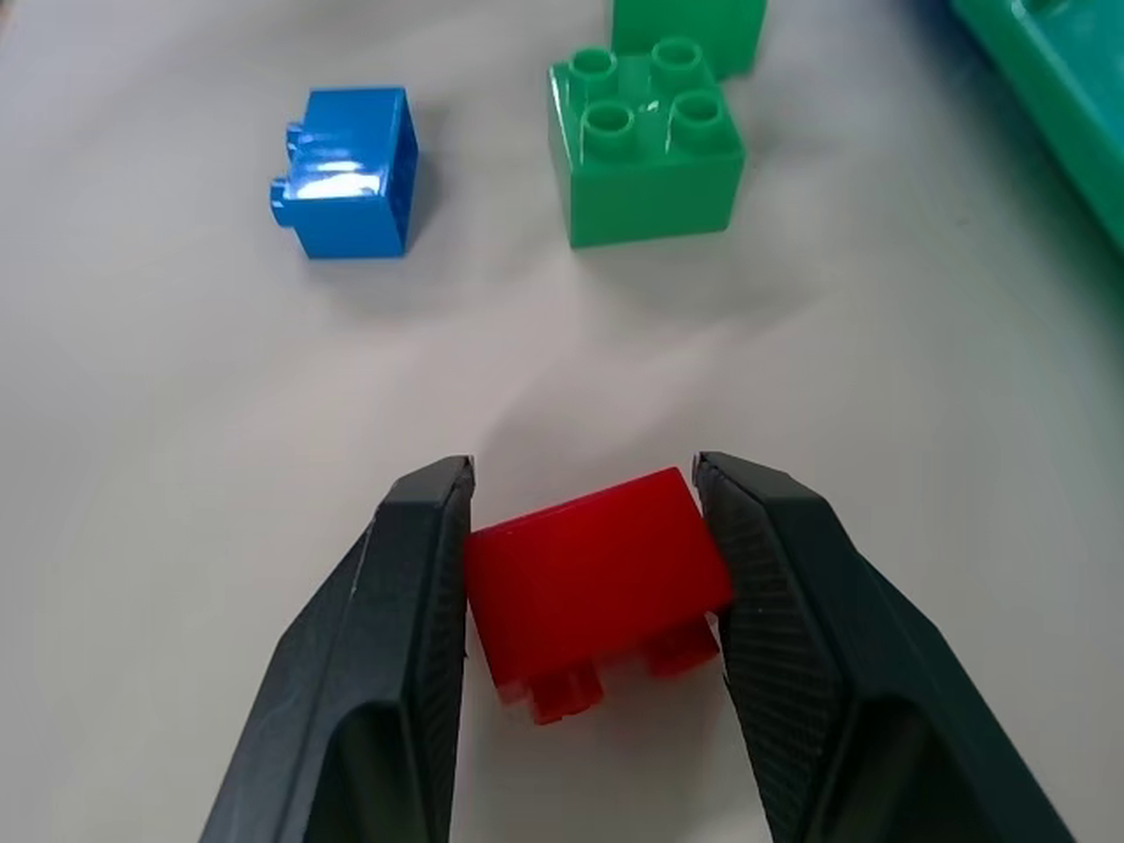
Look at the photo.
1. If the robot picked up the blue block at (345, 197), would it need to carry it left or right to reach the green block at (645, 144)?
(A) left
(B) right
(B) right
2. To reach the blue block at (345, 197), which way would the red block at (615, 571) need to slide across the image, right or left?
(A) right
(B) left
(B) left
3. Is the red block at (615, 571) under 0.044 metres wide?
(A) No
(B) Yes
(B) Yes
